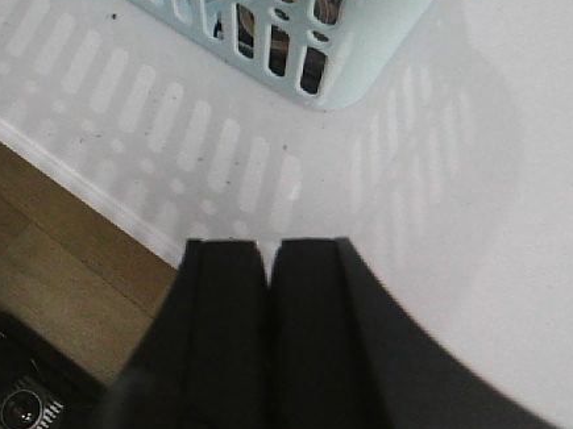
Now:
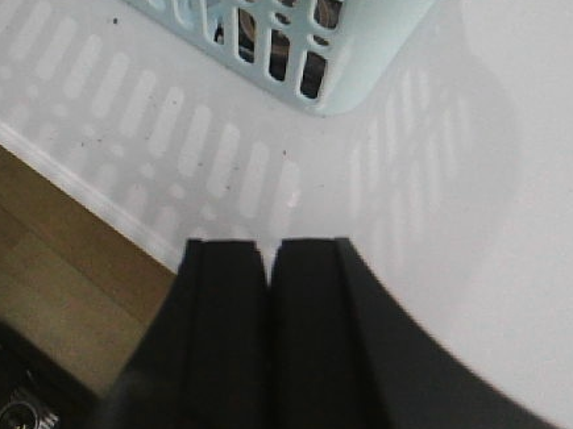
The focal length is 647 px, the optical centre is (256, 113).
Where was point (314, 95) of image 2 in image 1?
[314, 90]
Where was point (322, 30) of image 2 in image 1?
[321, 26]
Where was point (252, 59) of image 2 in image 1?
[251, 55]
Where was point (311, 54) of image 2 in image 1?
[311, 50]
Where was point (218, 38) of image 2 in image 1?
[217, 34]
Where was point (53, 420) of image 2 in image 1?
[57, 407]
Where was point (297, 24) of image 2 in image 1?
[296, 20]
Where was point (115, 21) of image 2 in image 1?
[114, 17]
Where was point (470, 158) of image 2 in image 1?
[471, 153]
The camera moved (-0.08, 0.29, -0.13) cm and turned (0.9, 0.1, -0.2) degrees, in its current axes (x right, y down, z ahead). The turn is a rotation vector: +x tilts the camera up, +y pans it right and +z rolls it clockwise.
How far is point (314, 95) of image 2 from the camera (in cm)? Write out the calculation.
In image 1: (314, 90)
Lens distortion: small
Corrected for the turn = (314, 90) rotated by (-0.9, -0.1, 0.2) degrees = (313, 100)
Parallax in y = 100 − 95 = 5 px, too small to triangulate
Estimated depth ≈ 34.6 cm
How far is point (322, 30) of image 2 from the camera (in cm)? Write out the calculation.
In image 1: (321, 26)
Lens distortion: small
Corrected for the turn = (321, 26) rotated by (-0.9, -0.1, 0.2) degrees = (320, 37)
Parallax in y = 37 − 30 = 7 px, too small to triangulate
Estimated depth ≈ 26.4 cm
